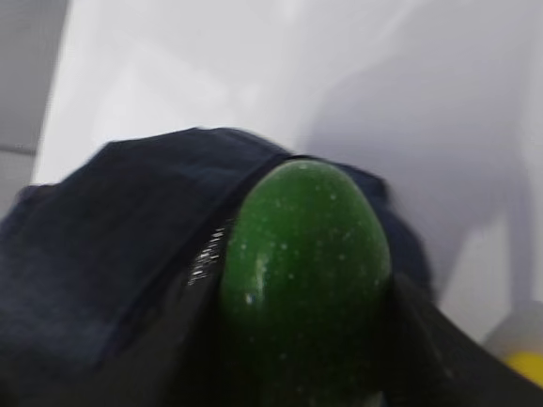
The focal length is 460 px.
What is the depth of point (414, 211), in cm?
31.9
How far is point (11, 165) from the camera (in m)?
0.818
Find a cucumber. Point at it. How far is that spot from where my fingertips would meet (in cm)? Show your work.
Where the fingertips would meet: pixel (298, 305), depth ≈ 12.1 cm
Cucumber: pixel (306, 255), depth ≈ 9.5 cm
Forward = object depth − fingertip depth = 9.5 − 12.1 = -2.6 cm
Right of the fingertips ≈ 0.2 cm
Down from the fingertips ≈ -1.6 cm
Straight-line distance = √(forward² + right² + down²) = √((-2.6)² + 0.2² + (-1.6)²) = 3.1 cm
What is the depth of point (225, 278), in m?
0.104
